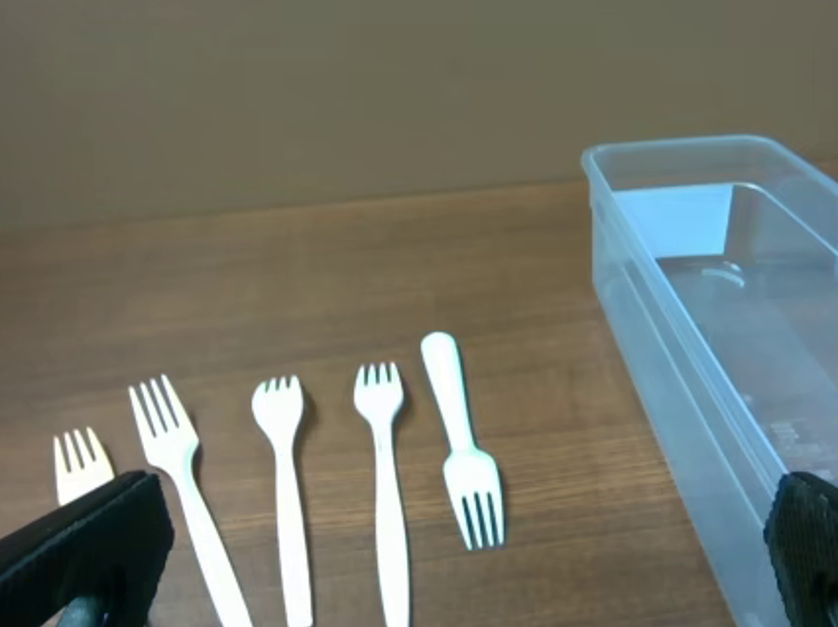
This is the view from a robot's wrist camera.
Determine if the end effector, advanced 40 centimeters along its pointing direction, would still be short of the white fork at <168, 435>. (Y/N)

N

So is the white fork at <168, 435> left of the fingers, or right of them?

Left

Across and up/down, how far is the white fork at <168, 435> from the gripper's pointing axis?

17.0 centimeters to the left, 16.4 centimeters down

